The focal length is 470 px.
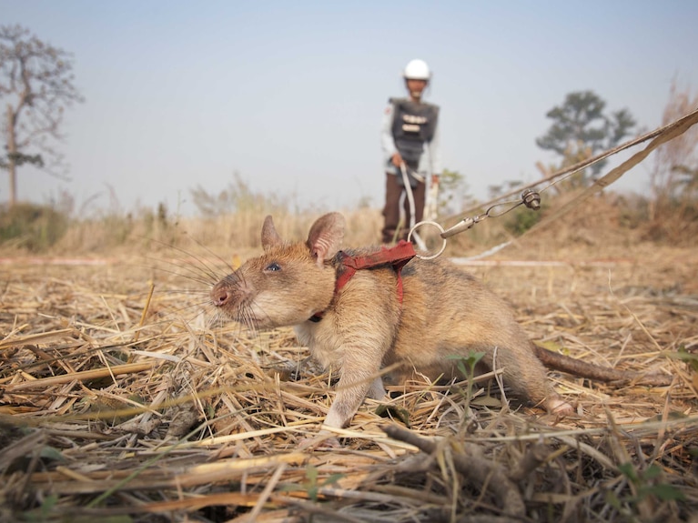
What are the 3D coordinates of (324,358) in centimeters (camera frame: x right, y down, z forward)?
(-14, 57, 275)

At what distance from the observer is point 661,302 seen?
5.49 meters

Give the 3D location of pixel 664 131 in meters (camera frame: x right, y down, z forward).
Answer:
(1.86, -0.77, 2.72)

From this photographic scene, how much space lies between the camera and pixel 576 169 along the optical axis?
112 inches

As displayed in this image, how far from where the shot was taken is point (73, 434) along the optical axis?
1889 mm

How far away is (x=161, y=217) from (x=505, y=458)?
1153 cm

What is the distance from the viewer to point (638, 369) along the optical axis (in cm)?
344

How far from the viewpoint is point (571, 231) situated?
14164 mm

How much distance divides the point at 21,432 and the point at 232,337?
1.74 m

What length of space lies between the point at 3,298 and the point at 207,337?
2.43 m

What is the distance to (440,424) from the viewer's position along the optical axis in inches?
91.6

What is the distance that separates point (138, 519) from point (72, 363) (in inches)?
61.1

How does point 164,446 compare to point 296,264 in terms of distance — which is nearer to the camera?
point 164,446

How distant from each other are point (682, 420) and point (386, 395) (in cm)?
153

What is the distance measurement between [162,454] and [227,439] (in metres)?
0.33

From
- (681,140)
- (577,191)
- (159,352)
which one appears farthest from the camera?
(681,140)

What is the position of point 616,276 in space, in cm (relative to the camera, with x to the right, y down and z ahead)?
(478, 26, 826)

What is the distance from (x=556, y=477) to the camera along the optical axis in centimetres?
165

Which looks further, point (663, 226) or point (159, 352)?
point (663, 226)

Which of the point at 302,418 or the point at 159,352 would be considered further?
the point at 159,352

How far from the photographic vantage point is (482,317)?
292 centimetres

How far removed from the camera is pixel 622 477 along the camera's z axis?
5.51 feet

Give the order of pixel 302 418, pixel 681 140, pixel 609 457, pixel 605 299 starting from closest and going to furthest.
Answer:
pixel 609 457
pixel 302 418
pixel 605 299
pixel 681 140
